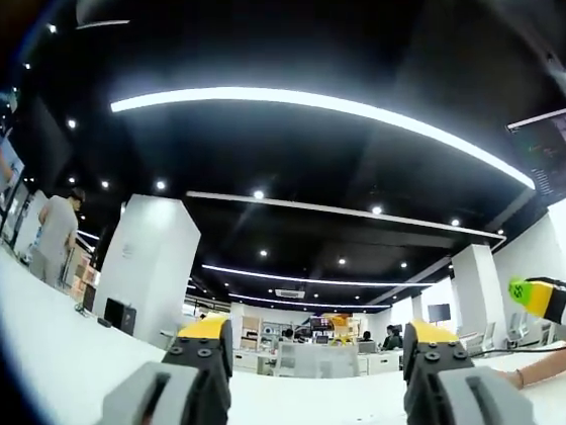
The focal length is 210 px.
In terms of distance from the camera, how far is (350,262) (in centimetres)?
476.8

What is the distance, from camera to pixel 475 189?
246.2 centimetres

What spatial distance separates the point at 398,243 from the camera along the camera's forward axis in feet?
12.634

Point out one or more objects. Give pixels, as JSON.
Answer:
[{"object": "white worktop", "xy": [55, 356]}]

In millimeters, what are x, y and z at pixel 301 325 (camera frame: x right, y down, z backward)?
(436, 3105, -5312)

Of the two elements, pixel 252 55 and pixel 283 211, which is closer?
pixel 252 55

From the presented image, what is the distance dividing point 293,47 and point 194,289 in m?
6.290

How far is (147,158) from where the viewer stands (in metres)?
2.963

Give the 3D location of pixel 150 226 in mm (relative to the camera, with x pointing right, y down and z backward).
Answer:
(-1924, 172, -2634)

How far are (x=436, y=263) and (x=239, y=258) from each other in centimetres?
514.0

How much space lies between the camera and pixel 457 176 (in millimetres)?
2390

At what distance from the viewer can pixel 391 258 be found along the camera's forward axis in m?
4.442

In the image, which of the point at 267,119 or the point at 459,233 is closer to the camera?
the point at 267,119

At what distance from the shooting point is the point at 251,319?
2.797m

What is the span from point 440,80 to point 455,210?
2573mm

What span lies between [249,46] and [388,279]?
621.5 cm

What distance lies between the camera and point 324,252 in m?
4.473

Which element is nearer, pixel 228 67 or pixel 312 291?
pixel 228 67
